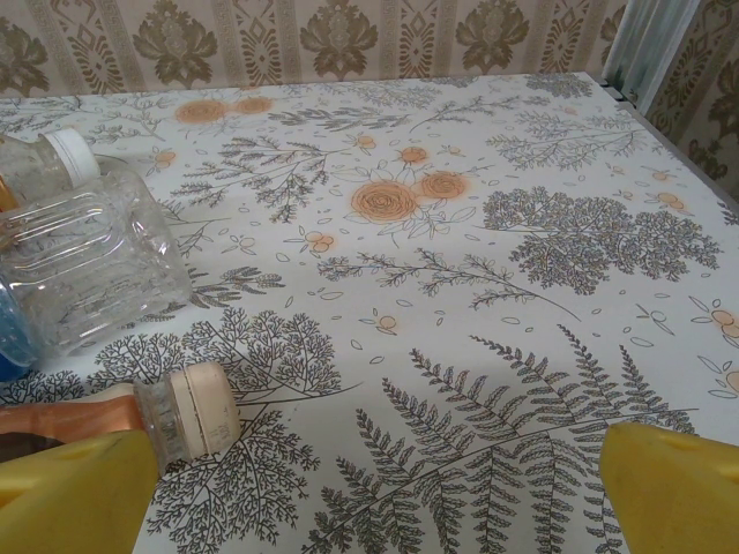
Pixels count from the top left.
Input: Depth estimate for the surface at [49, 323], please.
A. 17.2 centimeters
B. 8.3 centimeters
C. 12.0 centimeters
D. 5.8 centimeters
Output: A
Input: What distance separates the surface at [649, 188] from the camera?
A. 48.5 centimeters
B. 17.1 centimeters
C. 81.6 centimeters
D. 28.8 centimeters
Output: D
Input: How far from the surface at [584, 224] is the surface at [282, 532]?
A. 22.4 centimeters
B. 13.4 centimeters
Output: A
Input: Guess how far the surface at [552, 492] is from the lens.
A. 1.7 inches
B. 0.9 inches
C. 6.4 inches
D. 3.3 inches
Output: C
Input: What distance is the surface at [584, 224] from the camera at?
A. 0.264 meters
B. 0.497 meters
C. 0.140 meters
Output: A
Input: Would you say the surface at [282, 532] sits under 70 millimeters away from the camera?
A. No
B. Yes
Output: A
